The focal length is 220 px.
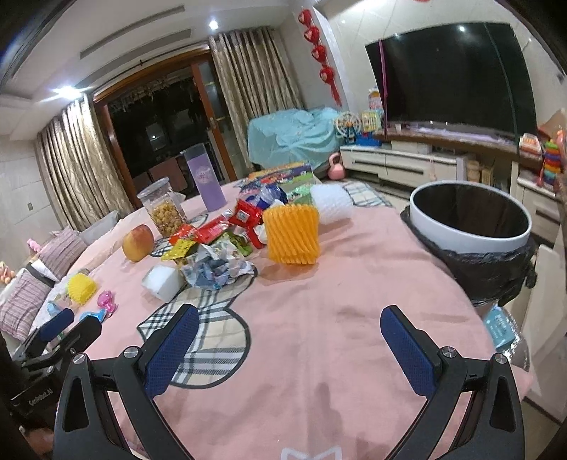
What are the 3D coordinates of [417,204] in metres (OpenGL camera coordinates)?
(0.197, 0.058, -0.286)

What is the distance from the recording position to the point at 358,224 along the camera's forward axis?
321 millimetres

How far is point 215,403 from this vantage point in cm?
14.2

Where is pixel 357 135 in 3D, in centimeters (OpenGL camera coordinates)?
(62.1, 95.9, -171.0)

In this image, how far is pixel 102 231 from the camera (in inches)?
71.00

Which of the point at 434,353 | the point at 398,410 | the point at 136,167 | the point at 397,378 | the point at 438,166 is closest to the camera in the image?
the point at 434,353

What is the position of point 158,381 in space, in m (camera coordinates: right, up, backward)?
(-0.050, -0.053, -0.060)

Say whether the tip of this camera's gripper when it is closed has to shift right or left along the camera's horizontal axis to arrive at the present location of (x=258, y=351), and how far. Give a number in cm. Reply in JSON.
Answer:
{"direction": "left", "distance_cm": 2.8}

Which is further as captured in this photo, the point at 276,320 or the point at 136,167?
the point at 136,167

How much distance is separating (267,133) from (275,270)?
216.7 cm

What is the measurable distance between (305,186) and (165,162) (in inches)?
147.43

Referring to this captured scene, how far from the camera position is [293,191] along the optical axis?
43.1 centimetres

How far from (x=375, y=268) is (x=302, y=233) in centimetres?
9.6

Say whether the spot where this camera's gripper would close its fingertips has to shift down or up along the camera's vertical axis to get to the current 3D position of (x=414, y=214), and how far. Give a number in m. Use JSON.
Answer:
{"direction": "up", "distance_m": 0.074}

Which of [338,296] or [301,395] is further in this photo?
[338,296]

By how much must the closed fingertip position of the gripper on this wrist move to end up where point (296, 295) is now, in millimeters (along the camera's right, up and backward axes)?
(8, -21, -105)

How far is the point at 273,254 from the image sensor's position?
0.916ft

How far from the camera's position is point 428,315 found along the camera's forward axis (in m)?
0.158

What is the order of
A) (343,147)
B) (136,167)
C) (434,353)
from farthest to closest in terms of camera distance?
(136,167) > (343,147) > (434,353)

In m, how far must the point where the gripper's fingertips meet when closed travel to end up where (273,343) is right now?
0.084

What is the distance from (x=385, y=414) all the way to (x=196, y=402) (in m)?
0.157

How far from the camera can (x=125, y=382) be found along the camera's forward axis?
0.045m

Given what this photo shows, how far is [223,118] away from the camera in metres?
2.359

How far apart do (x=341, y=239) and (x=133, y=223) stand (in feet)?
6.059

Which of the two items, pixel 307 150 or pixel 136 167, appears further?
pixel 136 167

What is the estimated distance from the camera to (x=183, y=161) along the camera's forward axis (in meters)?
3.339

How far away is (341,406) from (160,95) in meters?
3.778
